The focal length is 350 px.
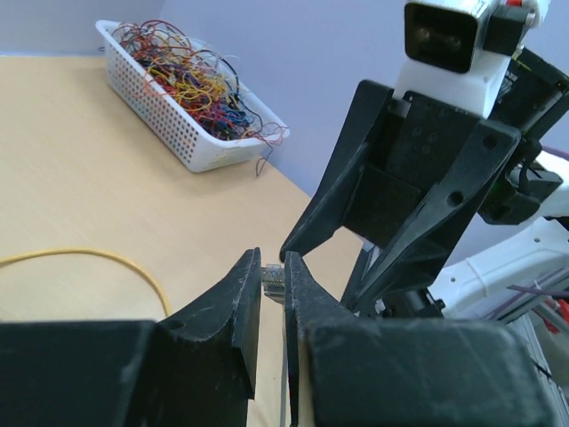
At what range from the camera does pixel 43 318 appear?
0.340 metres

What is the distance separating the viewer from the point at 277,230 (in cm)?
66.6

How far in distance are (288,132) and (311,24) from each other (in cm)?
22.2

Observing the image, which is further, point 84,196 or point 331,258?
point 331,258

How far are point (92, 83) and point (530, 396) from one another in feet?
2.590

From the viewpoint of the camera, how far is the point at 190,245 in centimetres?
51.5

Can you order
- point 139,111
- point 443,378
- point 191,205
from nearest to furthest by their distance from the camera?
point 443,378
point 191,205
point 139,111

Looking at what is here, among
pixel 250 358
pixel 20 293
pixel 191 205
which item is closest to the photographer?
pixel 250 358

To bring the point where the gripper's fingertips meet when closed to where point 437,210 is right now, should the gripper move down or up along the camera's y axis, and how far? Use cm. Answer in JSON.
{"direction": "up", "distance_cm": 2.1}

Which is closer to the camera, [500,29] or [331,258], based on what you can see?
[500,29]

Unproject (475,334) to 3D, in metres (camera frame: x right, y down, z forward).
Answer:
(0.018, 0.011, 0.032)

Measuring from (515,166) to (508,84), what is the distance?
0.260ft

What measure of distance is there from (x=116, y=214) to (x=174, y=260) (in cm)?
10.2

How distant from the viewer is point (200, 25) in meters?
0.790

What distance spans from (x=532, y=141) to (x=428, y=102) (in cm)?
12.4

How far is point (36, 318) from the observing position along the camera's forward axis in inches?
13.28

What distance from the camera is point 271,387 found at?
432 mm

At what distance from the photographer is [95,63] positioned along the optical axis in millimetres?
710

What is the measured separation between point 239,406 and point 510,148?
175mm

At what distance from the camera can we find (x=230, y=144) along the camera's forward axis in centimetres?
58.4

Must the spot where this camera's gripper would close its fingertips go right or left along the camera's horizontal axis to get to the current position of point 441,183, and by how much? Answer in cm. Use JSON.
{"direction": "right", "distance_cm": 8.8}

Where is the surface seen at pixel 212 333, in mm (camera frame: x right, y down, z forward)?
(-14, 21, 64)

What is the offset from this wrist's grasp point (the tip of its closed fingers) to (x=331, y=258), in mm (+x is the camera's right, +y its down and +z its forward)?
(94, 64, 551)

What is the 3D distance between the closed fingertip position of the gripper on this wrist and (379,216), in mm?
104

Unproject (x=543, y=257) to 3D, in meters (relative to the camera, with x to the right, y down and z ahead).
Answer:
(0.336, 0.051, 0.451)

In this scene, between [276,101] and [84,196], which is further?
[276,101]

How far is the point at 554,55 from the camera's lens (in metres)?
0.584
